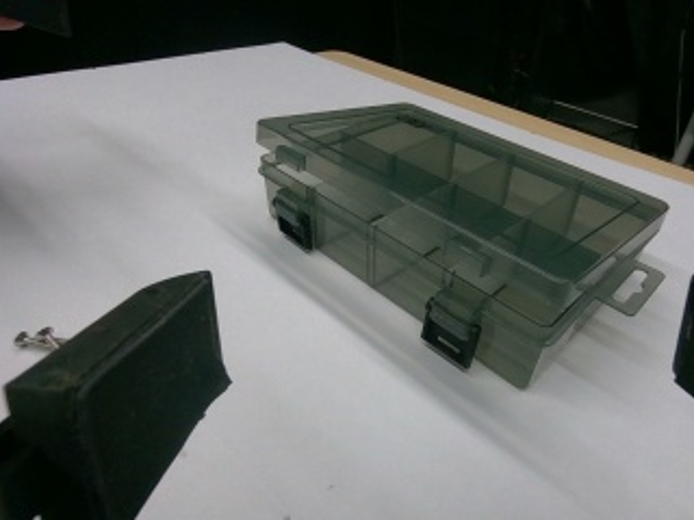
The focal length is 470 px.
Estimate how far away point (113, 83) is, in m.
0.478
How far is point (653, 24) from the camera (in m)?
1.651
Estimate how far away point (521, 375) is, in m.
0.204
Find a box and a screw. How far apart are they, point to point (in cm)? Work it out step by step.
Box: at (458, 232), depth ≈ 19.5 cm
Screw: at (37, 336), depth ≈ 20.9 cm
Difference across the image ≈ 19.2 cm
Depth difference = 20.9 − 19.5 = 1.4 cm
Distance = √(difference across the image² + depth difference²) = √(19.2² + 1.4²) = 19.3 cm
